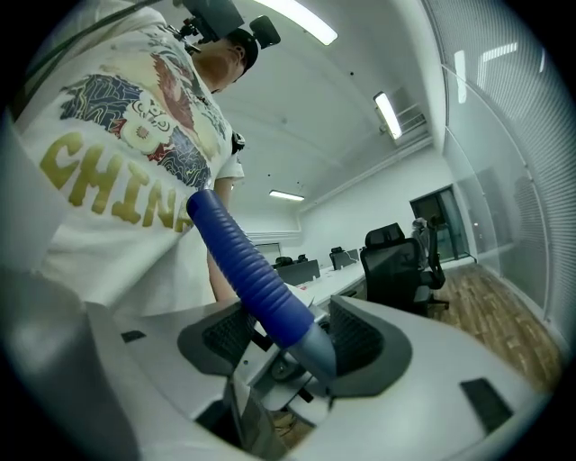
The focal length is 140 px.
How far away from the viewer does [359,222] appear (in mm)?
4004

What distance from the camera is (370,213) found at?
147.40 inches

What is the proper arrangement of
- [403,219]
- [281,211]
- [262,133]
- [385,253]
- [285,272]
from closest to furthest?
1. [385,253]
2. [285,272]
3. [262,133]
4. [403,219]
5. [281,211]

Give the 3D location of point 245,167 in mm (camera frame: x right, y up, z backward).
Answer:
(-1233, 1666, -3381)

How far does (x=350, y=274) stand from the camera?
155.4 cm

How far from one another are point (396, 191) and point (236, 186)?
187.82 inches

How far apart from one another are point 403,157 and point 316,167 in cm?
252.9

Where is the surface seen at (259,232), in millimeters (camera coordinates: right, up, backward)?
(-1145, -154, -4892)

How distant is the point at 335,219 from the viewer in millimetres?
4660

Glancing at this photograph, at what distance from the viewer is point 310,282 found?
1613mm

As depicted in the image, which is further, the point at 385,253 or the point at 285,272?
the point at 285,272

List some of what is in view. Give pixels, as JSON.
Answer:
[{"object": "ribbed blue grip", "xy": [247, 271]}]

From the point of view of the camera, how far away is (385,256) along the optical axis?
105.9cm

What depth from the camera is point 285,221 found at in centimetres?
561.9

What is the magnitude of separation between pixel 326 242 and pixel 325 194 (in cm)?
179.8

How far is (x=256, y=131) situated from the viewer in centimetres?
245.2

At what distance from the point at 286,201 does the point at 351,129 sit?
12.139 ft

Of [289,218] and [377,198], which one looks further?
[289,218]
